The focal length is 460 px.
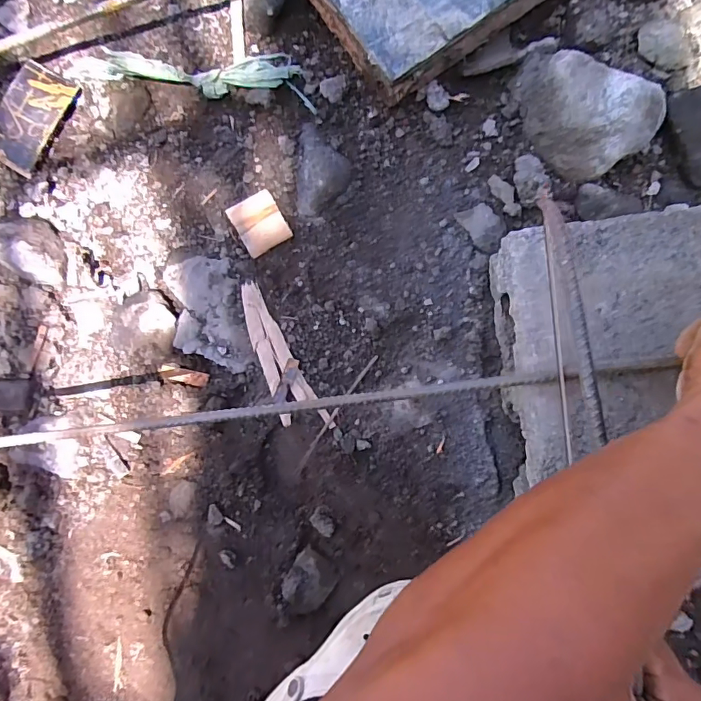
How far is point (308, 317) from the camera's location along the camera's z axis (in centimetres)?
53.9

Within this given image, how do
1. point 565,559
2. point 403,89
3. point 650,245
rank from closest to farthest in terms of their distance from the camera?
point 565,559 < point 650,245 < point 403,89

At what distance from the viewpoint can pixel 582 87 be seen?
18.55 inches

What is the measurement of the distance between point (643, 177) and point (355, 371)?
38.4 cm

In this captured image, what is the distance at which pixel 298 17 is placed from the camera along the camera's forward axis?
0.559 meters

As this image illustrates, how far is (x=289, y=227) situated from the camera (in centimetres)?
54.9

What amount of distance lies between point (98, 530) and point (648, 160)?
74.6 cm

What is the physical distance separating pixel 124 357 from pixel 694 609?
696 millimetres

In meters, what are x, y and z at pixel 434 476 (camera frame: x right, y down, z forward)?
(0.092, 0.138, 0.508)

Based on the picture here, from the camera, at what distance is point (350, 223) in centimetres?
54.5

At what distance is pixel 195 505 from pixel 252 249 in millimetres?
299

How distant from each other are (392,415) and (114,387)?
32.2 cm

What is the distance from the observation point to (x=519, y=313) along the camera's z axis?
40.6 cm

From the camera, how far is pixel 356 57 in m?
0.528

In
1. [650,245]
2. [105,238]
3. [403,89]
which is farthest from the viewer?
[105,238]

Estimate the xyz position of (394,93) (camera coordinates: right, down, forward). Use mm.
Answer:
(47, -277, 502)

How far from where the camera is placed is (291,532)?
520 millimetres

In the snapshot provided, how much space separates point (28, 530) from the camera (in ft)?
1.722

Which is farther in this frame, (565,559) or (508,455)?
(508,455)

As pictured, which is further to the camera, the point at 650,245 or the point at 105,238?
the point at 105,238

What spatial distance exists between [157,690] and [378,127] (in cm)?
68.7

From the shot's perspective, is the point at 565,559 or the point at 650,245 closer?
the point at 565,559

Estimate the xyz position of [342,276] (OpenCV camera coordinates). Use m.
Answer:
(-0.009, -0.085, 0.540)
